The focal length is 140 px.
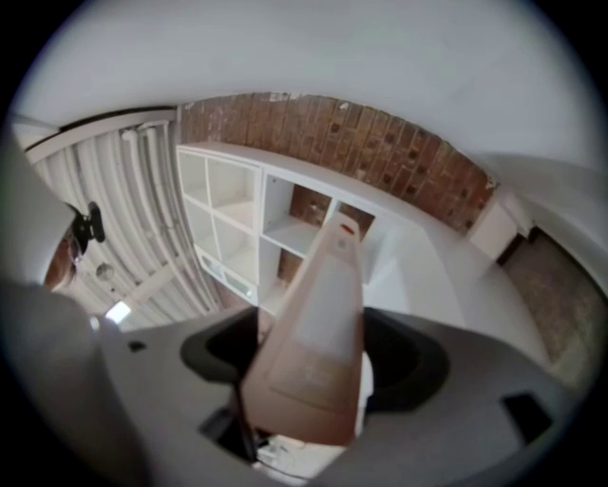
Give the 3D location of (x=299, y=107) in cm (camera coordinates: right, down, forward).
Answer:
(-3.5, -60.3, 51.0)

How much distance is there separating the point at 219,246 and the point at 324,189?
2.445ft

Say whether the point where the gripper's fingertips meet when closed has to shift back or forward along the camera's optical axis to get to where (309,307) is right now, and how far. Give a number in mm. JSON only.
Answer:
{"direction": "back", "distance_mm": 26}

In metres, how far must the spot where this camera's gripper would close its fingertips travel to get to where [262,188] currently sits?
0.438

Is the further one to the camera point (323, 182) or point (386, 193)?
point (386, 193)

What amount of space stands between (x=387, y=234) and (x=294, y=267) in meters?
0.715

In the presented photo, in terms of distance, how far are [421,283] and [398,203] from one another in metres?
0.319

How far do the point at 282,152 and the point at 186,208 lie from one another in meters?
0.696

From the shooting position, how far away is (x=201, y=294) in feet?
6.686

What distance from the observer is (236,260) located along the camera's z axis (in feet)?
3.038

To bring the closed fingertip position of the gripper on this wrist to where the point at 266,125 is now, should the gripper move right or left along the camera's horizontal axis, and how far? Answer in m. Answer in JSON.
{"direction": "left", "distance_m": 0.204}

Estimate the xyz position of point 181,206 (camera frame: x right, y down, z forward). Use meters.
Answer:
(-1.343, -0.354, 1.221)

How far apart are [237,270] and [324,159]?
82.6cm

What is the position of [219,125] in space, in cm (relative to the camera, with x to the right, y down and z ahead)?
(-56.1, -73.7, 68.3)

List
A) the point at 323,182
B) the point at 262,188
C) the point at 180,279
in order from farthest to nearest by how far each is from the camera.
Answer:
the point at 180,279 → the point at 262,188 → the point at 323,182

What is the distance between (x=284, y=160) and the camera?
51.5 cm

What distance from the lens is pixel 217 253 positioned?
922 millimetres

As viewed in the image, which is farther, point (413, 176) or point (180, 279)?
point (180, 279)

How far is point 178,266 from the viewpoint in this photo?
142.8 cm

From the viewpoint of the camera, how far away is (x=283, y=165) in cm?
42.2

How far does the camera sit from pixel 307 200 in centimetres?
74.8

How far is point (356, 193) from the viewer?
1.213ft

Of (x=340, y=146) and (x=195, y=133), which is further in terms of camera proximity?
(x=195, y=133)

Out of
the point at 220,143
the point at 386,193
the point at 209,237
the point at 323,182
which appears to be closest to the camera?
the point at 323,182

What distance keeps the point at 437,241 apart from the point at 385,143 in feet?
1.447

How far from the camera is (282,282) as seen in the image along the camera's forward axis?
1.240 meters

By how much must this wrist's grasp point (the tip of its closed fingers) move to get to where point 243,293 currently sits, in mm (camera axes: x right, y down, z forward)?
(-471, 348, 878)
